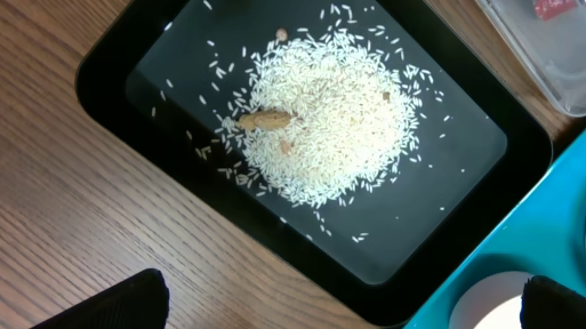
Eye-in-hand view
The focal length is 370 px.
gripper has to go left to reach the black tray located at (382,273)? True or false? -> False
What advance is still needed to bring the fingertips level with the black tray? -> 0.161m
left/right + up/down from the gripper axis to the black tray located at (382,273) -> 0.030m right, then 0.146m down
